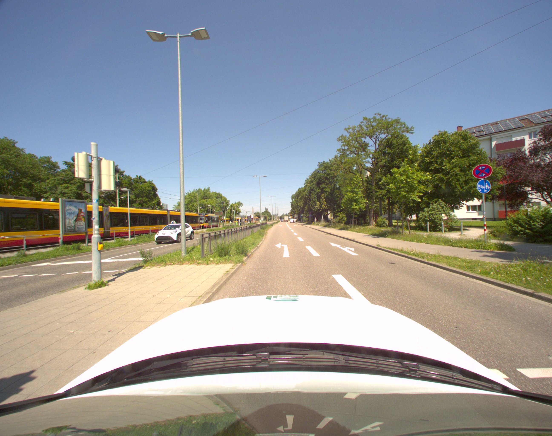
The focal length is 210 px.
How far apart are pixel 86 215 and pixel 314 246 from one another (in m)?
13.9

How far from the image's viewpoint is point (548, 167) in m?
19.8

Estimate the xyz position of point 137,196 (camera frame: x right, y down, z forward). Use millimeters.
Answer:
(-40714, -5794, 59022)

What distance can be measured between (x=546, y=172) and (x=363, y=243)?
20477mm

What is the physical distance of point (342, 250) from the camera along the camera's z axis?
9.91m

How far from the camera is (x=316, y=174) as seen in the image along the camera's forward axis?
54910mm

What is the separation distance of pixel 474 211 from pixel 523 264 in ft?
137

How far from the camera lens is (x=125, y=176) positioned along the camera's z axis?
55312 mm

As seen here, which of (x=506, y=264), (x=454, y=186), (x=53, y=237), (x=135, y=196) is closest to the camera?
(x=506, y=264)

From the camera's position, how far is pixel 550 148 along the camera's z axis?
20.4 meters

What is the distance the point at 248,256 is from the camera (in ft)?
27.3

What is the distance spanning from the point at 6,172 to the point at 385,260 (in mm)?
78283

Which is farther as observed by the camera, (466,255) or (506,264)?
(466,255)

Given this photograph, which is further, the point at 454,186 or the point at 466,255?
the point at 454,186

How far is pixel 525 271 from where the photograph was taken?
469 centimetres

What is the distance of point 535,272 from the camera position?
15.1 ft

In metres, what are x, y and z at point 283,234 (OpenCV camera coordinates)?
(0.41, 1.78, 20.58)

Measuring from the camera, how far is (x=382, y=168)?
103ft

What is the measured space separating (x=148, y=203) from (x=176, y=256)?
59.5 metres

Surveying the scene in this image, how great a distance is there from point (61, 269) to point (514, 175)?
33941mm

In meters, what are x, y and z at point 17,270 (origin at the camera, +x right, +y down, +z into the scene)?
(-10.07, 2.05, 7.91)

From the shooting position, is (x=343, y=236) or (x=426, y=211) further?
(x=426, y=211)

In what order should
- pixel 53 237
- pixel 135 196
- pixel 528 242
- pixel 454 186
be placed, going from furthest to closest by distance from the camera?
pixel 135 196 → pixel 454 186 → pixel 53 237 → pixel 528 242
